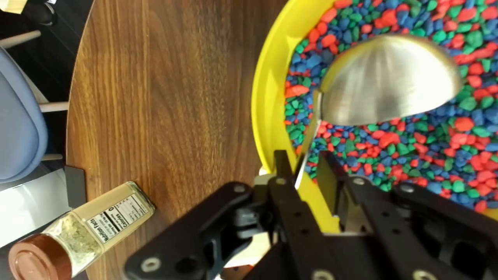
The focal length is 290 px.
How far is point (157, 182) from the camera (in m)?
0.28
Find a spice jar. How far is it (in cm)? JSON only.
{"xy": [54, 254], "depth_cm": 19.7}
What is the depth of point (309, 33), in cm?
17.3
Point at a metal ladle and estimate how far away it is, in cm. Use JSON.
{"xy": [391, 79], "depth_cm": 12.6}
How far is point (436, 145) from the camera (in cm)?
17.2
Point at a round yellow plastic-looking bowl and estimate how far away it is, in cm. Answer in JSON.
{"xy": [301, 13], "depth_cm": 15.7}
